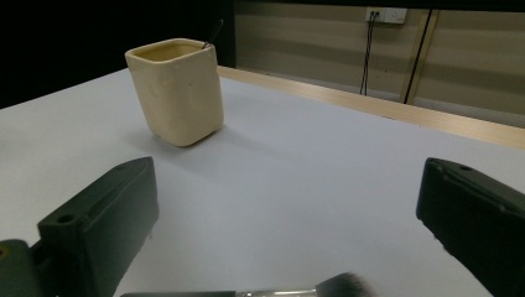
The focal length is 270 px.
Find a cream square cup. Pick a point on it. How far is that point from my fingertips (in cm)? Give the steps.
Where the fingertips would meet: at (283, 163), depth ~ 11.2 cm
Cream square cup: at (172, 67), depth ~ 27.0 cm
Forward = object depth - fingertip depth = 27.0 - 11.2 = 15.8 cm
Right of the fingertips ~ -9.8 cm
Down from the fingertips ~ -8.8 cm
Total distance = sqrt(forward**2 + right**2 + down**2) = sqrt(15.8**2 + (-9.8)**2 + (-8.8)**2) = 20.6 cm
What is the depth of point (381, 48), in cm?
130.2
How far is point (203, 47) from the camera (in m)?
0.30
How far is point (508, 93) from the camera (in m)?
1.14
